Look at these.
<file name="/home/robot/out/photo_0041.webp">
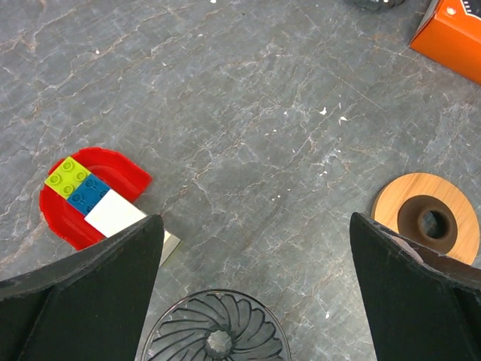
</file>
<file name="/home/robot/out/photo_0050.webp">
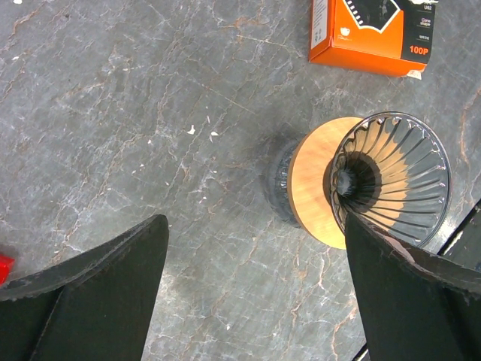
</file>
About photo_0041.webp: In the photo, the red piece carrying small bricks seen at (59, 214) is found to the left of the gripper.
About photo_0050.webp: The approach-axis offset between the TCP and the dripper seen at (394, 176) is 105 mm.
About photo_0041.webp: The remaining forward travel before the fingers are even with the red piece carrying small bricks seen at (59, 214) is 92 mm.
